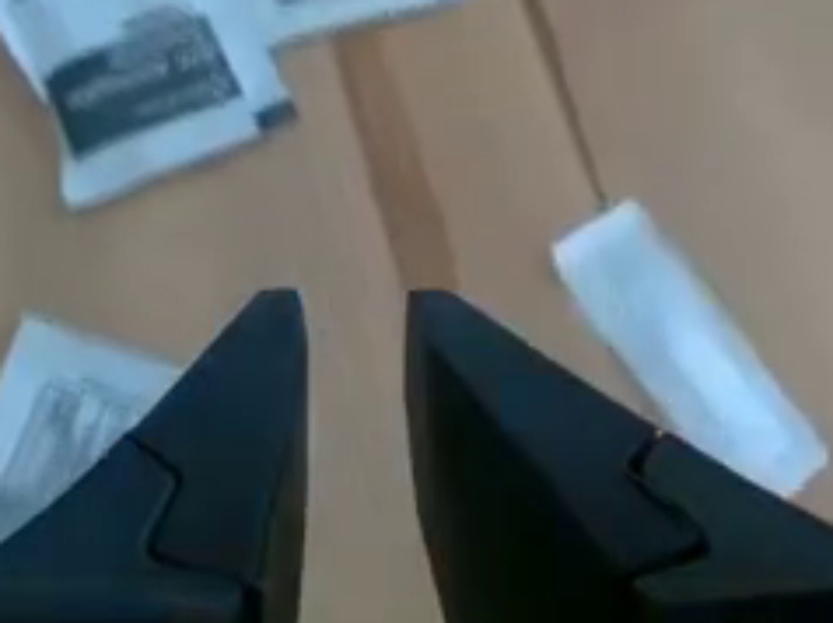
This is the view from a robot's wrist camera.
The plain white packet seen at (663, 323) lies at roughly 0.218 meters from the camera.
